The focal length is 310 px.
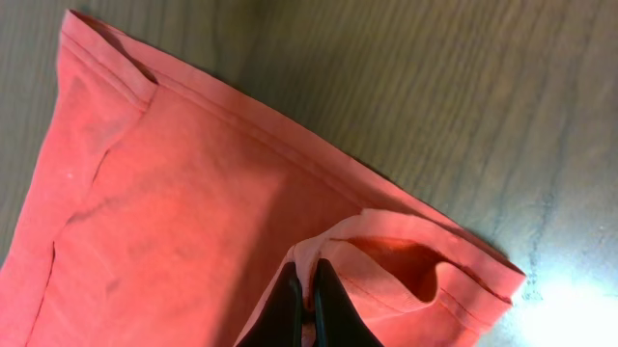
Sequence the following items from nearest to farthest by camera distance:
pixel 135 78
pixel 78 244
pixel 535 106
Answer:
pixel 535 106 < pixel 135 78 < pixel 78 244

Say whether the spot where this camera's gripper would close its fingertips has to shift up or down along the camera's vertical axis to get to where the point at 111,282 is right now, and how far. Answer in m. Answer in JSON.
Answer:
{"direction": "down", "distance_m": 0.039}

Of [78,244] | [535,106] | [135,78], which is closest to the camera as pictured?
[535,106]

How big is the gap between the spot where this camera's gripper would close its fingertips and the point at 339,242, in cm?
6.3

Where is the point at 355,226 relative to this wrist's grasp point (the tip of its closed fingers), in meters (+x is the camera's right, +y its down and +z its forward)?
(0.025, -0.008, 0.060)

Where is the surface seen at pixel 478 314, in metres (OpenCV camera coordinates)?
(0.078, 0.064, 0.140)

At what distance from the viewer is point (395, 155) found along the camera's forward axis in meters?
0.150

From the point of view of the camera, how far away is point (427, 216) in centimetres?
14.6

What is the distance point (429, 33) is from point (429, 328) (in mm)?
138

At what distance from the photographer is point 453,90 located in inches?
5.51

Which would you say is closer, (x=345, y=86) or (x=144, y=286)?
(x=345, y=86)

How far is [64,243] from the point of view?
0.217 m

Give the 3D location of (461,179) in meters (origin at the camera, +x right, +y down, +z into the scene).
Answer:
(0.071, 0.003, 0.142)

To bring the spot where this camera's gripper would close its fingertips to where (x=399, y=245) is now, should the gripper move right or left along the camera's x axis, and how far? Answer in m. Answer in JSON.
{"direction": "right", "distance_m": 0.045}

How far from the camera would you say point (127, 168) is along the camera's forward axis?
7.70 inches

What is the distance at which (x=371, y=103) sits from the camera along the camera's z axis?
15.1 cm

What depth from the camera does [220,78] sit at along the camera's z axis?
0.175 meters

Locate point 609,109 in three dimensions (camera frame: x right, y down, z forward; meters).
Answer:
(0.121, -0.025, 0.124)

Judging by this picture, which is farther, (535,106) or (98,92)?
(98,92)

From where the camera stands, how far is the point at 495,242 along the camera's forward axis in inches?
5.51

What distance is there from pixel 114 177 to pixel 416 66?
190 mm

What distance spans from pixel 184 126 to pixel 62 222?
0.396ft

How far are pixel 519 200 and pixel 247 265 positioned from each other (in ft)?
0.460

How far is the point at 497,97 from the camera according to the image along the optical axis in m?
0.135

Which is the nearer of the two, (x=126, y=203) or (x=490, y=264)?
(x=490, y=264)

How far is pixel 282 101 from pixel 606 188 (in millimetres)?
147

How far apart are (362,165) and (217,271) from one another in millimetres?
106
